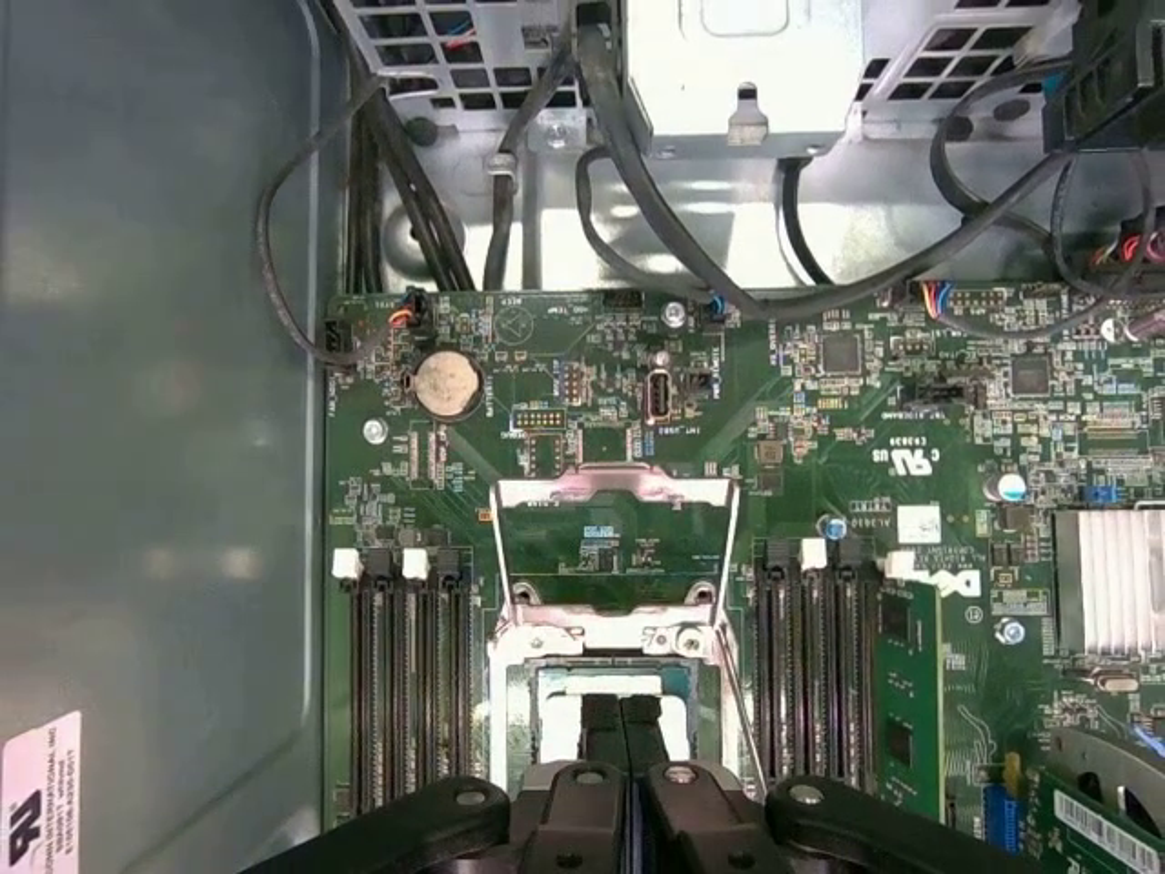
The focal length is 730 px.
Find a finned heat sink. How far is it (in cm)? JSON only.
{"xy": [1109, 583], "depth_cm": 20.9}
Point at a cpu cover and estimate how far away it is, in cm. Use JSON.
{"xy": [616, 488], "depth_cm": 22.3}
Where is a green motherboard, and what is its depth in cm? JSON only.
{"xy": [856, 419], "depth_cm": 22.3}
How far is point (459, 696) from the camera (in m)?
0.221
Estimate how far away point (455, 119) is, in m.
0.243
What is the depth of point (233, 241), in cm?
17.9
